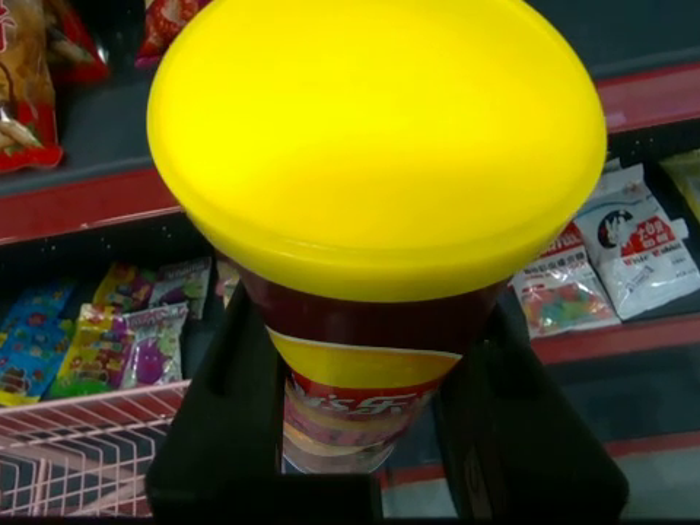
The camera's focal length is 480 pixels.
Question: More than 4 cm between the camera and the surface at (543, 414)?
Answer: yes

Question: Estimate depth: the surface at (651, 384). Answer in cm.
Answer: 102.1 cm, roughly.

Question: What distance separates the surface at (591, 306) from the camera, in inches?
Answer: Approximately 26.7 in.

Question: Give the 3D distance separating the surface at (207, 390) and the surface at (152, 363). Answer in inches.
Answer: Looks like 27.3 in.

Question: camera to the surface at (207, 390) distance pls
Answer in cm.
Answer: Roughly 7.7 cm from the viewpoint.

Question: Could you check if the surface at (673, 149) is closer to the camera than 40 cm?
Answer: no

